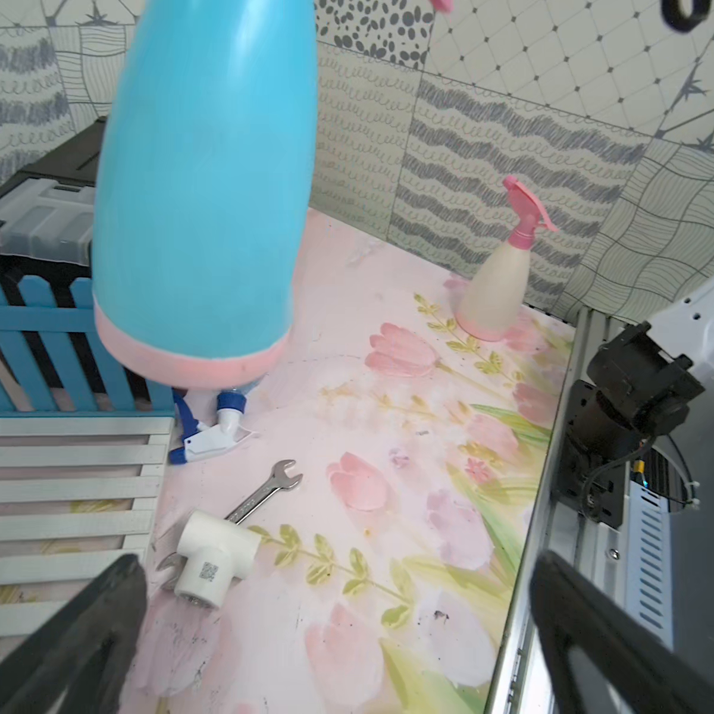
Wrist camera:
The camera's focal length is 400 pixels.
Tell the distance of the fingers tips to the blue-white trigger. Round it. 34 centimeters
